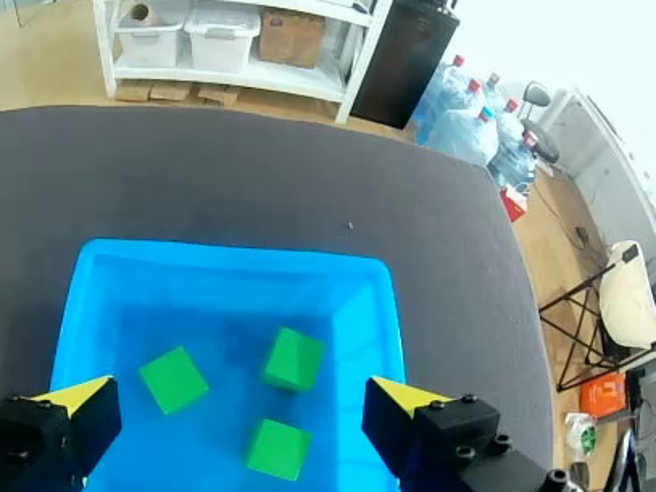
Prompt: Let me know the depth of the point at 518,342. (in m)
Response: Maybe 0.289 m.

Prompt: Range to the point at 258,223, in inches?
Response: It's 10.5 in away.

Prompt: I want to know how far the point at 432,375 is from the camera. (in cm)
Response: Roughly 24.5 cm from the viewpoint.

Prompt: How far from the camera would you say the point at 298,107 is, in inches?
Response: Approximately 58.7 in.

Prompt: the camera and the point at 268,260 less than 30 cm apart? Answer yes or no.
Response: yes

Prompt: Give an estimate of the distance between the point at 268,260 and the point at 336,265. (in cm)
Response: About 3.6 cm, straight-line.

